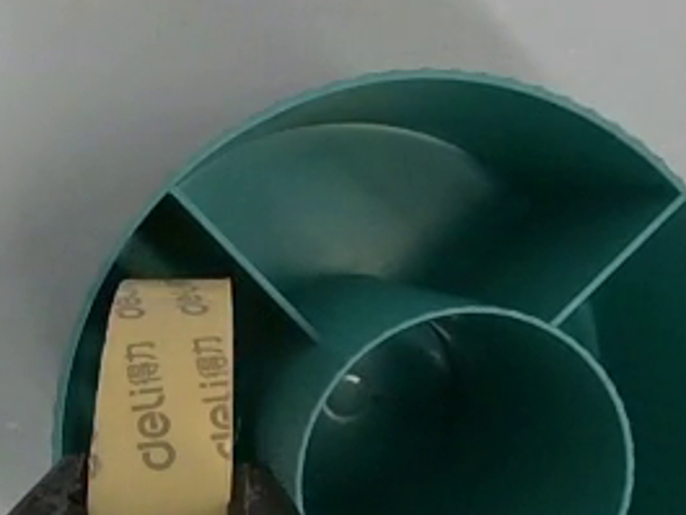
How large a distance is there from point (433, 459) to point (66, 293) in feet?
0.364

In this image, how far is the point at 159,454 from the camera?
0.129 metres

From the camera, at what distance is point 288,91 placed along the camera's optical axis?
0.964 ft

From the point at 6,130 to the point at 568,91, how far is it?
16.2 cm

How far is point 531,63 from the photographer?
12.21 inches

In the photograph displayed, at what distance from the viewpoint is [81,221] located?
28.2 cm

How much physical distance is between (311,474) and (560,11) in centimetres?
15.1

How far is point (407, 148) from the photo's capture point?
0.273 meters

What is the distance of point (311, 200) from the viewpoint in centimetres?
27.1

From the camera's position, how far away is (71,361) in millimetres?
191

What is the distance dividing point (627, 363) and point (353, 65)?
0.367 feet

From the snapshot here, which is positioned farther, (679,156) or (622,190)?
(679,156)

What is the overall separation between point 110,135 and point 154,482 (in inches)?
6.80

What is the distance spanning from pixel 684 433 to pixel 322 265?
9.7cm

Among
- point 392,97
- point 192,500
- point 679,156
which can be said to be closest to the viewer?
point 192,500

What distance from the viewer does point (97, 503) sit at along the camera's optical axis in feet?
0.411

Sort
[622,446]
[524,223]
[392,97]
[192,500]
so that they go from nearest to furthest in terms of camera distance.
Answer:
[192,500], [622,446], [392,97], [524,223]

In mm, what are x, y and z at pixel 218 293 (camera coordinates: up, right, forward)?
(-5, -19, 151)

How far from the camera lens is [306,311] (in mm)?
223

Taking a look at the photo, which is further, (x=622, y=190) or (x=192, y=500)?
(x=622, y=190)

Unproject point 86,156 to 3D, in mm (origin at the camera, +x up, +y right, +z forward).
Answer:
(28, -72, 282)

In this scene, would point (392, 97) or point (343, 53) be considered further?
point (343, 53)

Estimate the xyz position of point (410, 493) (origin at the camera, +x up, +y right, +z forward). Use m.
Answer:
(-0.060, 0.017, 0.260)
